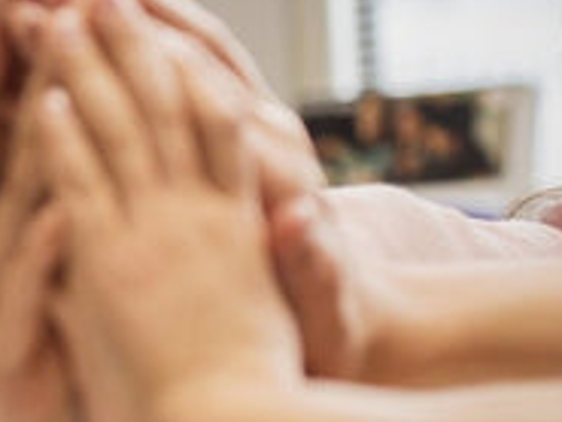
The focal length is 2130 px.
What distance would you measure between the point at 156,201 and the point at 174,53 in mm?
82

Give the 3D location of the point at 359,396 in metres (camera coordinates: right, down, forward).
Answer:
(0.02, 0.04, 0.51)

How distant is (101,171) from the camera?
0.64 metres

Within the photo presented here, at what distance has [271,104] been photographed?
743 millimetres

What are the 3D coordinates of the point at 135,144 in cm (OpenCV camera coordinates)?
(-4, -2, 64)

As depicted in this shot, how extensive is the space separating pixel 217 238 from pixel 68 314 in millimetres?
49

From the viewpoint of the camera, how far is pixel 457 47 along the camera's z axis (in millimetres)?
2184

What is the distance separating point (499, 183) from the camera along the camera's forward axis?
198 cm

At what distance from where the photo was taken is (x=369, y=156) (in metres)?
2.01

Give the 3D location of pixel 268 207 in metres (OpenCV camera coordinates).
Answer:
(0.00, 0.00, 0.68)

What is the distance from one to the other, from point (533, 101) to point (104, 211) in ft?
4.64

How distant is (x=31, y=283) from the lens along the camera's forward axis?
61 cm

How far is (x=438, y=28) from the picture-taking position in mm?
2209

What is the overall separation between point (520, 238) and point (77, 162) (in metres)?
0.37

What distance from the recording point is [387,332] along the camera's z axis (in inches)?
27.2

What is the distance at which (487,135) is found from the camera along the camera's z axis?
1.99 m
